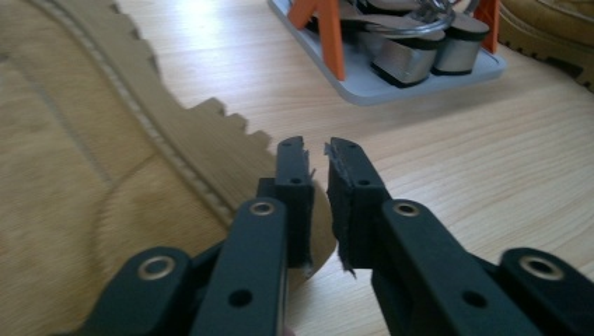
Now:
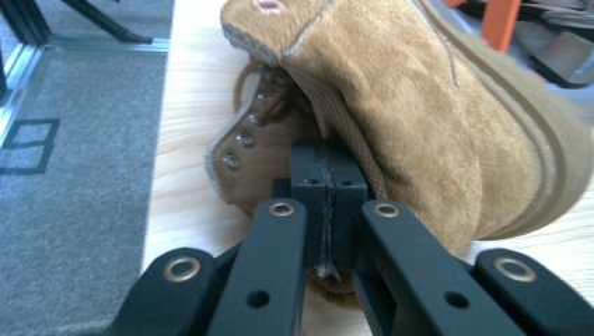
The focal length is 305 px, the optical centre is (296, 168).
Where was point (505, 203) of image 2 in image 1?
hidden
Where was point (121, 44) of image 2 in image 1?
hidden
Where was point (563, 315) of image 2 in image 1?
on the gripper
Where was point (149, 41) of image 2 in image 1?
hidden
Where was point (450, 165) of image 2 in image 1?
hidden
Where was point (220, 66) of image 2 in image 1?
hidden
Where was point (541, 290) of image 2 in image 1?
on the gripper
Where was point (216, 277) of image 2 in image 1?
on the gripper
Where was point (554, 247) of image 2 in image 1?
hidden
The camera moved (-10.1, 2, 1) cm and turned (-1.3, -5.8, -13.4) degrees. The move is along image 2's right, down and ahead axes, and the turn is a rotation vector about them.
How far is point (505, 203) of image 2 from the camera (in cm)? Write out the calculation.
Match in image 1: hidden, so can't triangulate
Estimated depth ≈ 11.3 cm
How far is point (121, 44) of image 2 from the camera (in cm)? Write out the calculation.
Match in image 1: hidden, so can't triangulate
Estimated depth ≈ 112.2 cm
